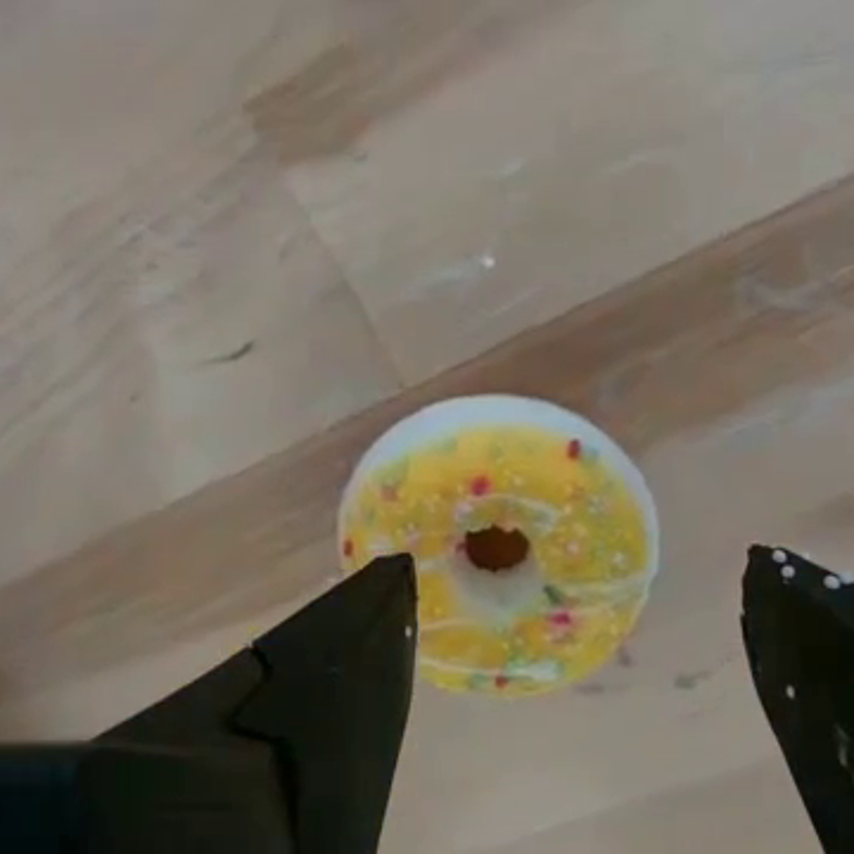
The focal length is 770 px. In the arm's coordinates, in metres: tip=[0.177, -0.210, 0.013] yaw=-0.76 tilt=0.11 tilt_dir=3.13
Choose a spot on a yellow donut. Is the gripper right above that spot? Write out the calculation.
Yellow donut: at (496, 546)
Where the gripper would land: (573, 544)
Error right in the picture ≈ -0.011 m
Error up in the picture ≈ -0.003 m
Picture right, in the arm's axes = (cos(yaw), sin(yaw)) = (cos(-0.76), sin(-0.76)) = (0.725, -0.689)
Picture up, in the arm's axes = (-sin(yaw), cos(yaw)) = (0.689, 0.725)
Move = error right × picture right + error up × picture up = -0.011 × (0.725, -0.689) + (-0.003) × (0.689, 0.725) = (-0.010, 0.005) m
New position = tip + move = (0.177, -0.210) + (-0.010, 0.005) = (0.167, -0.205) m
Distance to move = √((-0.010)² + 0.005²) = 0.011 m
Lined up (within 0.02 m)? 0.011 < 0.02, so yes
